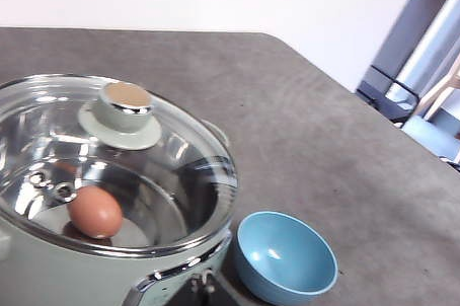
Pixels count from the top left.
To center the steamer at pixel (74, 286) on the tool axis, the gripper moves 9.2 cm to the left and 10.6 cm down.
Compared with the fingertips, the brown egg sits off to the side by 9.7 cm to the left.
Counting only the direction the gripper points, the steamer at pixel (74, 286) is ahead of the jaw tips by 17.4 cm.
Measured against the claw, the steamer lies left.
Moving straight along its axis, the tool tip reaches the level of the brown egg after 27.4 cm.
